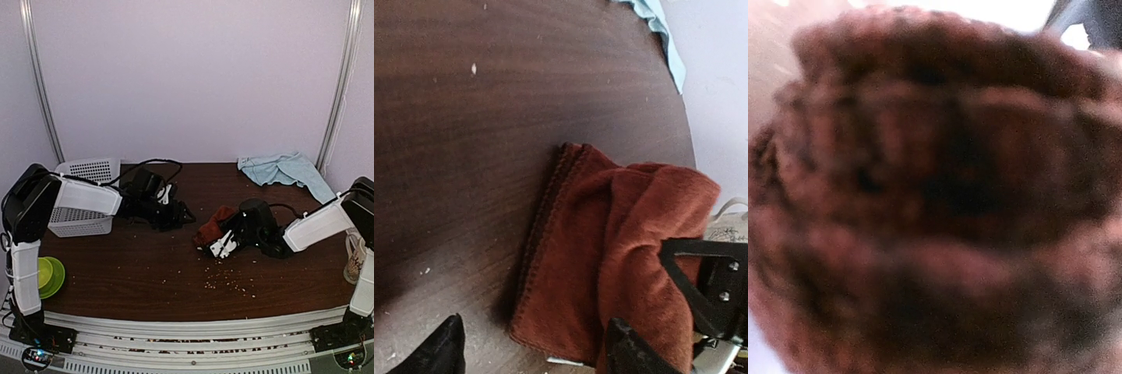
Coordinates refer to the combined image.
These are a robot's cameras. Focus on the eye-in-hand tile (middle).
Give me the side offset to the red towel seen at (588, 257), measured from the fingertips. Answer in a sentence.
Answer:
Seen from the wrist camera, the red towel seen at (588, 257) is offset from the fingertips by 32 mm to the right.
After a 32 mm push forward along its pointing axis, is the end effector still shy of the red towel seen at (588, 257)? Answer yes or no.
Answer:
yes
